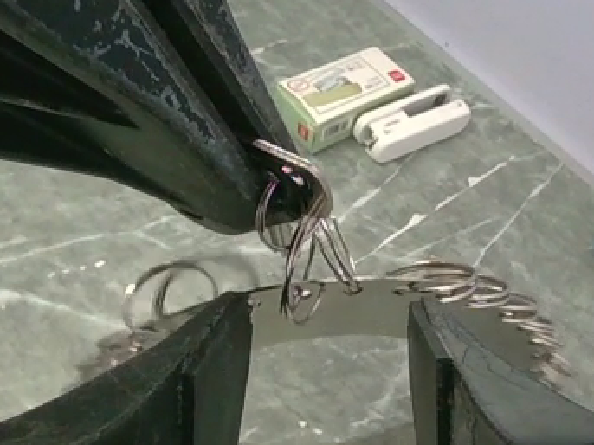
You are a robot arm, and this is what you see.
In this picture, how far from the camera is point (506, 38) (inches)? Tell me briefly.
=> About 24.6 inches from the camera.
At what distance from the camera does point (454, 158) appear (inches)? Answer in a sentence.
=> It's roughly 22.8 inches from the lens.
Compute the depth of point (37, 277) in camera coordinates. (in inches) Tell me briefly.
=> Roughly 18.1 inches.
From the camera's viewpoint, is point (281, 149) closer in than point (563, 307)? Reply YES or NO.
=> YES
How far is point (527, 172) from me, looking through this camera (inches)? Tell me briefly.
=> About 23.0 inches.
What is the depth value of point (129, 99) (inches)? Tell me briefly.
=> About 3.7 inches from the camera.
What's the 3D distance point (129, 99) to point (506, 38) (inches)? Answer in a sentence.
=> The distance is about 23.5 inches.
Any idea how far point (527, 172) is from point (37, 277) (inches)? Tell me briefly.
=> About 15.7 inches.
